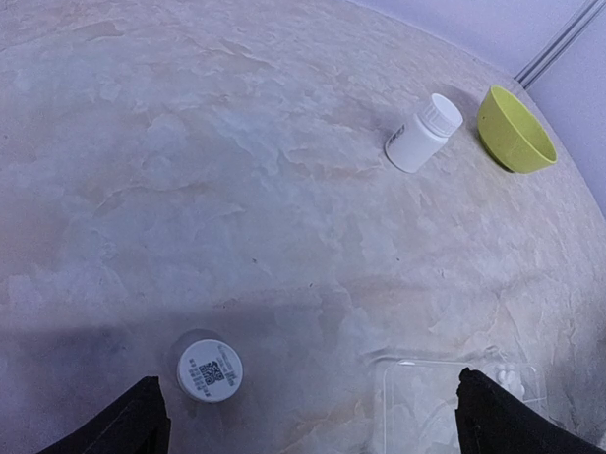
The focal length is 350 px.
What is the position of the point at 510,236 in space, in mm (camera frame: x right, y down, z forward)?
(188, 9, 278)

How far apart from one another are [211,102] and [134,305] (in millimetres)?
137

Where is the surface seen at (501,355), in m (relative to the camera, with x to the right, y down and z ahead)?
(0.137, 0.089, 0.203)

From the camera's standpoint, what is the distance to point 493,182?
1.027ft

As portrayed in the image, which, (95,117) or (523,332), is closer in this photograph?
(95,117)

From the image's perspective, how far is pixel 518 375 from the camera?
7.88 inches

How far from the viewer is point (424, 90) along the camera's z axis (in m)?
0.350

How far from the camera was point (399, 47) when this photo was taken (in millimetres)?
395

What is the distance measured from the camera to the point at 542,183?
1.263ft

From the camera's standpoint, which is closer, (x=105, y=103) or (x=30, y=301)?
(x=30, y=301)

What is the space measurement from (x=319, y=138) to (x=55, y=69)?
190 mm

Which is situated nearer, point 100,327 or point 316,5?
point 100,327

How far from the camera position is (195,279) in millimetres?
151

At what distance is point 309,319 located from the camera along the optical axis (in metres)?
0.164

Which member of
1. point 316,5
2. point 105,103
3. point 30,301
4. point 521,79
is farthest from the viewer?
point 521,79

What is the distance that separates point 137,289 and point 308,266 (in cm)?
8.5

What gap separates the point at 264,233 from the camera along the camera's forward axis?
17.8cm

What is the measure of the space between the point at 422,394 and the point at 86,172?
0.211m

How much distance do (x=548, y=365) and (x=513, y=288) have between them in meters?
0.074

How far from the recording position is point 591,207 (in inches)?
18.13

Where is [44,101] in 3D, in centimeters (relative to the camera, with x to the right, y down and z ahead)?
(-15.5, -7.5, 15.9)

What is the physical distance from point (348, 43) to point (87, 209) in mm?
309

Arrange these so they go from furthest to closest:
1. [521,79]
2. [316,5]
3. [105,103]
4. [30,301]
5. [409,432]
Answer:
1. [521,79]
2. [316,5]
3. [105,103]
4. [409,432]
5. [30,301]
